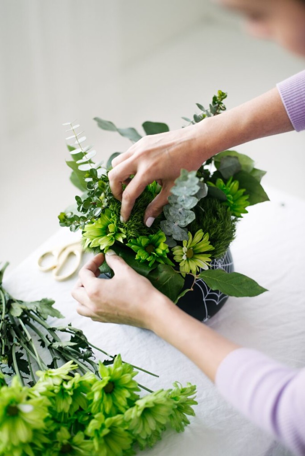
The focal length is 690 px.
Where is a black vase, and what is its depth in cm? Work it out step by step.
Location: (204, 294)
Edge pixels: (191, 315), (230, 253)
Span in the image = √((230 - 191)² + (315 - 253)²) = 73 px
Actual span ≈ 10.3 cm
Distance = focal length × actual span / span in the image = 690 × 10.3 / 73 = 97.4 cm
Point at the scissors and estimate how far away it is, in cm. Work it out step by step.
Location: (61, 260)
Edge pixels: (40, 270), (81, 248)
Span in the image = √((81 - 40)² + (270 - 248)²) = 47 px
Actual span ≈ 7.8 cm
Distance = focal length × actual span / span in the image = 690 × 7.8 / 47 = 114.5 cm
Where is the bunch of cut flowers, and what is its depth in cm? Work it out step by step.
Location: (179, 220)
Edge pixels: (73, 183), (233, 232)
Span in the image = √((233 - 73)² + (232 - 183)²) = 167 px
Actual span ≈ 22.4 cm
Distance = focal length × actual span / span in the image = 690 × 22.4 / 167 = 92.6 cm
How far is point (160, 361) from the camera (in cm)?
97.9
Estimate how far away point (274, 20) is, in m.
0.77
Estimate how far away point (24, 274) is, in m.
1.13
